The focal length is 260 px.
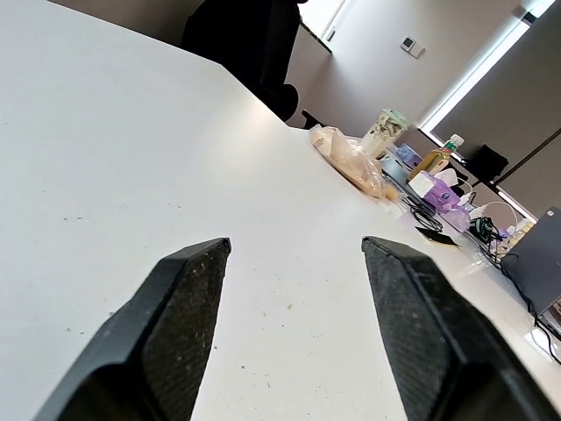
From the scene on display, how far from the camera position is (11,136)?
158 mm

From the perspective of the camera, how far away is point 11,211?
0.13 m

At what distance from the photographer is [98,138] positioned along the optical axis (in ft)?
0.66

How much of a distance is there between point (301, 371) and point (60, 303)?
0.13 metres

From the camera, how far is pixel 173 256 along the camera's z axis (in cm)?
7.4

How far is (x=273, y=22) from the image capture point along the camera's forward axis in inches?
35.32

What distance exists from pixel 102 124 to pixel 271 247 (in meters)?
0.17

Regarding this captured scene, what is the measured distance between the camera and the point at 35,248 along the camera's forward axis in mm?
123

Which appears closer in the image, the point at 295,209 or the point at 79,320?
the point at 79,320

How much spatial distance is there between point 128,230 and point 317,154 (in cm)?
42.9

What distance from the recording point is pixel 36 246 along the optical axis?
0.12m

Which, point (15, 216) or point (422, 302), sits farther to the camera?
point (15, 216)

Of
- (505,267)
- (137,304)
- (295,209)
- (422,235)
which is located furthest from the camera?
(505,267)

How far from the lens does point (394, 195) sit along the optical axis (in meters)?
0.62

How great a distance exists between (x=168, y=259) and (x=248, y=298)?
0.11 meters

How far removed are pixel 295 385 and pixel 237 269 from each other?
0.265 ft

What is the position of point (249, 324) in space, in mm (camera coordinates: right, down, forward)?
(-24, 59, 161)

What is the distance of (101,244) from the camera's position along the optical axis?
14.4cm

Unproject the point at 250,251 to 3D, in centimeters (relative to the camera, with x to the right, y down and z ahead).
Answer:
(-3.1, 1.9, 20.9)

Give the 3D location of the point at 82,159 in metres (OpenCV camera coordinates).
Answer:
(-0.138, -0.046, 0.178)

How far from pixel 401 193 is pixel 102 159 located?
0.70 m

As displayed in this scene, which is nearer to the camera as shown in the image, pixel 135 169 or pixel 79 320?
pixel 79 320

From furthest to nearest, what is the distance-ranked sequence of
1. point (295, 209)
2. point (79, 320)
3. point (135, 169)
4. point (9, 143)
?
1. point (295, 209)
2. point (135, 169)
3. point (9, 143)
4. point (79, 320)
